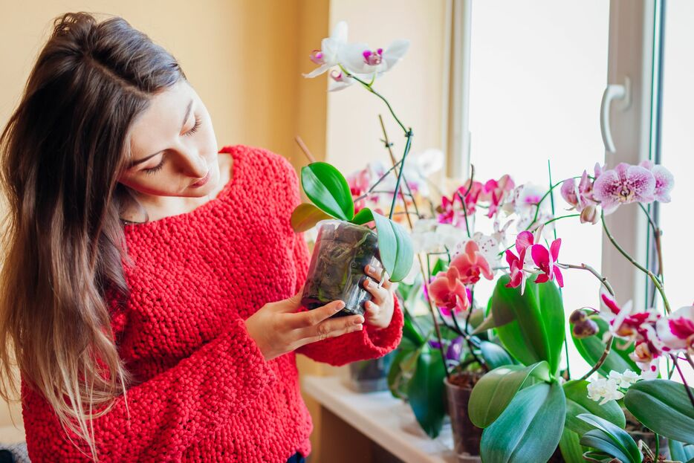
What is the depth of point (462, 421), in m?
1.073
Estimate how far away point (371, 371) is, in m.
1.551
